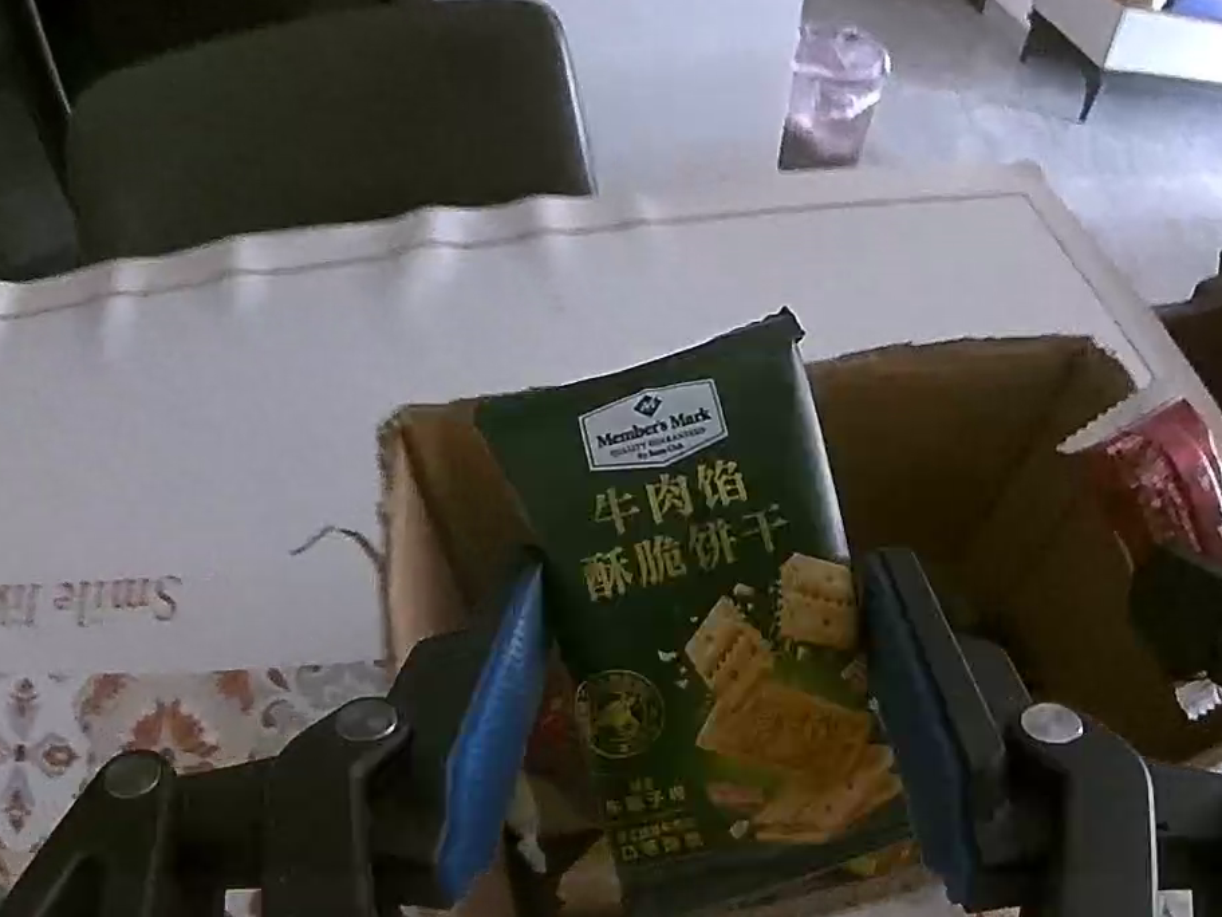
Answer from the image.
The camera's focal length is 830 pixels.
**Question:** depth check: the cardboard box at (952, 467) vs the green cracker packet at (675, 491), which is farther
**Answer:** The cardboard box

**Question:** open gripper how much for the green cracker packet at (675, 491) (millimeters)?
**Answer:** 40 mm

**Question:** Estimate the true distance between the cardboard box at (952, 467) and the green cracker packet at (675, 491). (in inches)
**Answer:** 8.4 in

